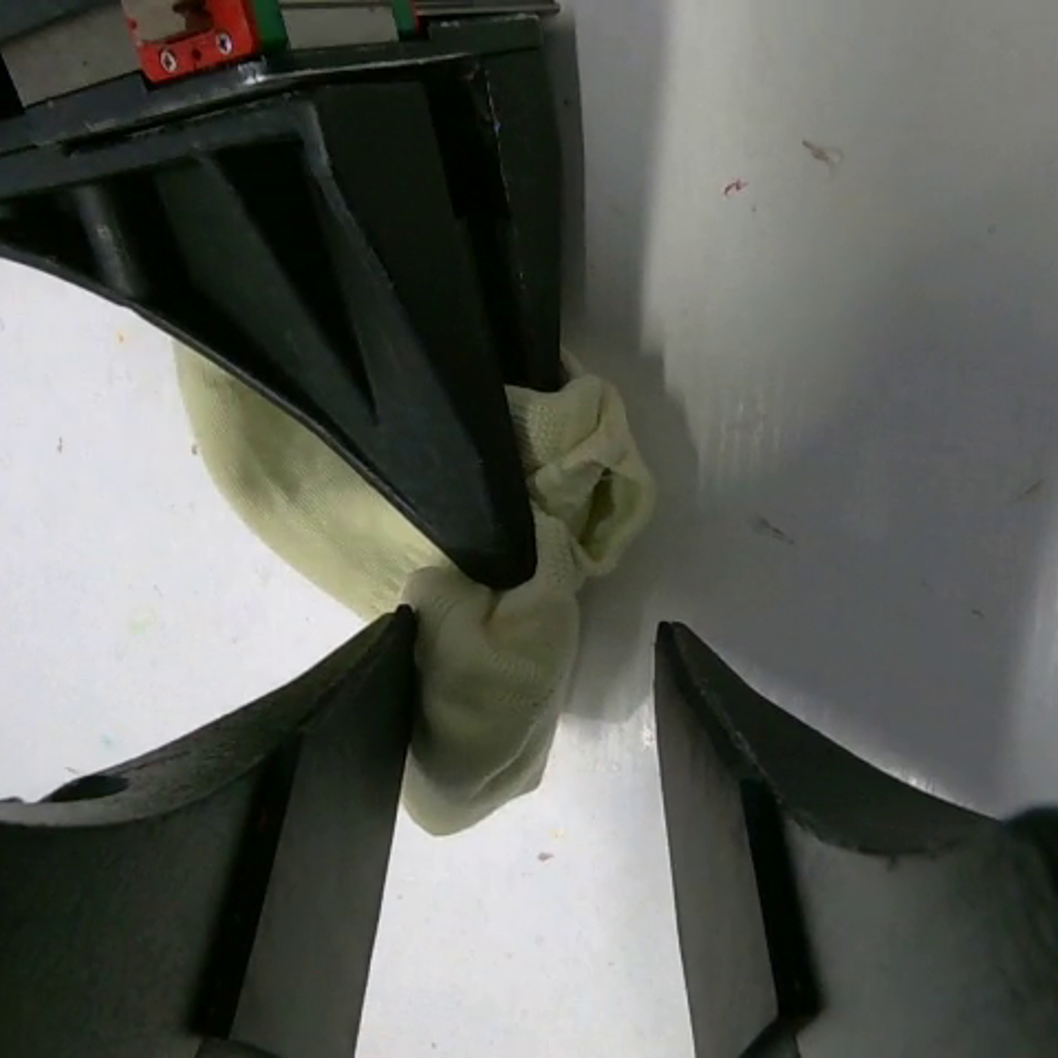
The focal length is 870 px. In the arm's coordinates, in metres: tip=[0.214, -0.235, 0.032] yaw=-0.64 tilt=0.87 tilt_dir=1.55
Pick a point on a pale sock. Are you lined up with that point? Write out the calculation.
Pale sock: at (490, 702)
Spot straight below the gripper: (535, 637)
Error right in the picture ~ 0.000 m
Error up in the picture ~ -0.008 m
Picture right, in the arm's axes = (cos(yaw), sin(yaw)) = (cos(-0.64), sin(-0.64)) = (0.802, -0.597)
Picture up, in the arm's axes = (-sin(yaw), cos(yaw)) = (0.597, 0.802)
Move = error right * picture right + error up * picture up = 0.000 * (0.802, -0.597) + (-0.008) * (0.597, 0.802) = (-0.005, -0.006) m
New position = tip + move = (0.214, -0.235) + (-0.005, -0.006) = (0.209, -0.241) m
Distance to move = sqrt((-0.005)**2 + (-0.006)**2) = 0.008 m
Lined up (within 0.02 m)? 0.008 < 0.02, so yes
